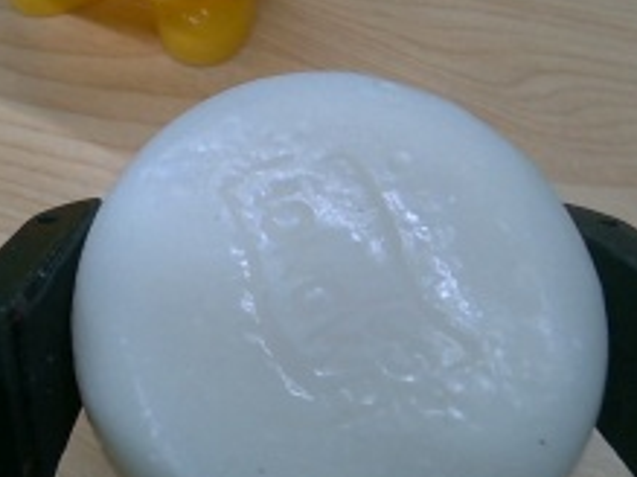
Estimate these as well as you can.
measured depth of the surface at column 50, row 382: 7.2 cm
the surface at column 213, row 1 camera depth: 17.9 cm
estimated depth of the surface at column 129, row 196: 6.9 cm
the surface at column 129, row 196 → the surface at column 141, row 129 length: 11.9 cm
